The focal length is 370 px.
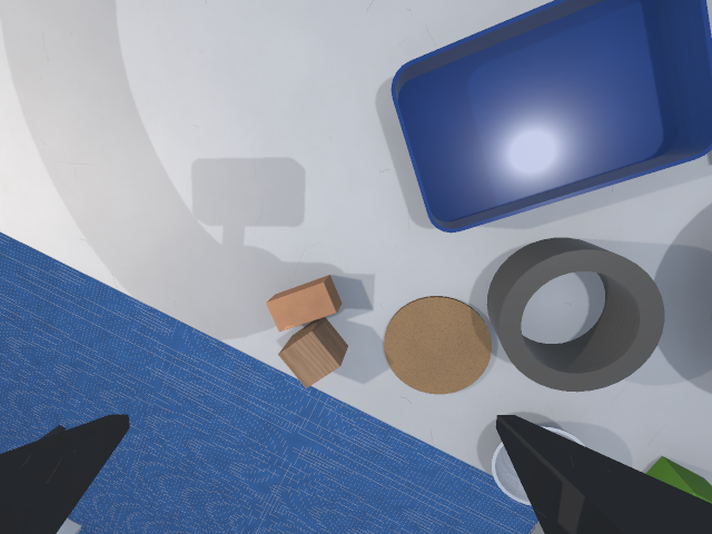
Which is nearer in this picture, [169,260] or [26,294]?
[169,260]

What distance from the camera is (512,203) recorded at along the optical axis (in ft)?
0.943

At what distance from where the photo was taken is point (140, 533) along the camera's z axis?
174.1 centimetres

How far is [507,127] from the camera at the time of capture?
276 millimetres

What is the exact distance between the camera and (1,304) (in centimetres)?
153.2

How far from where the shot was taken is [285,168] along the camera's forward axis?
0.312 m

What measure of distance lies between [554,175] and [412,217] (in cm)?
11.0

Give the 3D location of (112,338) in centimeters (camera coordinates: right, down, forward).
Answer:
(-97.0, 28.6, 149.0)

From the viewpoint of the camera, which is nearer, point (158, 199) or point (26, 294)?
point (158, 199)

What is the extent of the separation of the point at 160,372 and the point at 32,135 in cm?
136.5

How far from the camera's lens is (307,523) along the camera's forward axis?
5.160 feet

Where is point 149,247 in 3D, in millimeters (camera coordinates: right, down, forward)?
(-193, -18, 350)

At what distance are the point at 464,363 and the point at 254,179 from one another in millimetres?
241

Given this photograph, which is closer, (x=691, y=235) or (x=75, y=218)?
(x=691, y=235)

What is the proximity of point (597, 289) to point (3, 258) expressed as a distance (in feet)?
6.472

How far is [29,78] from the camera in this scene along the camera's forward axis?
32.7cm

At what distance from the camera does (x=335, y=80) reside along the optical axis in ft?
0.949
